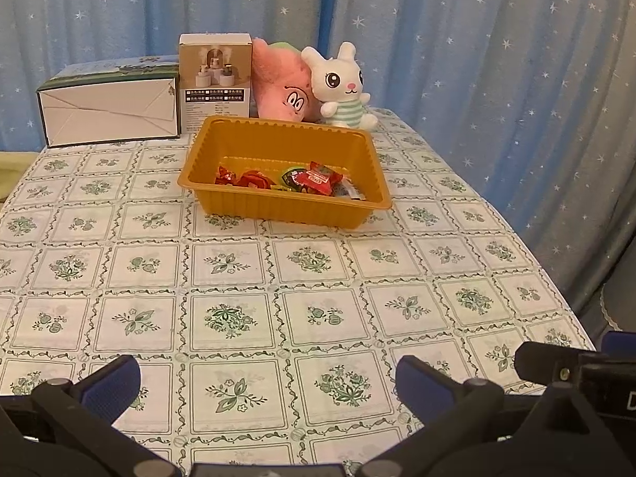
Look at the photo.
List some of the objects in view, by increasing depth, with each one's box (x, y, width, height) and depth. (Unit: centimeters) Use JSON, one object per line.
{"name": "red snack packet", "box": [296, 170, 36, 26], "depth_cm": 50.7}
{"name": "red snack packet", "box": [236, 170, 38, 19], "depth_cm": 54.2}
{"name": "red snack packet", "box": [215, 166, 22, 18], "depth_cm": 55.3}
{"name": "orange plastic tray", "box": [178, 116, 213, 113], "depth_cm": 61.8}
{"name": "white cardboard box", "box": [37, 55, 143, 92], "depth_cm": 61.9}
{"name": "brown cardboard box", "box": [179, 33, 73, 100], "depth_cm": 63.1}
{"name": "white bunny plush toy", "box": [301, 42, 77, 88], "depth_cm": 65.6}
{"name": "pink plush toy", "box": [252, 38, 69, 84], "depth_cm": 68.6}

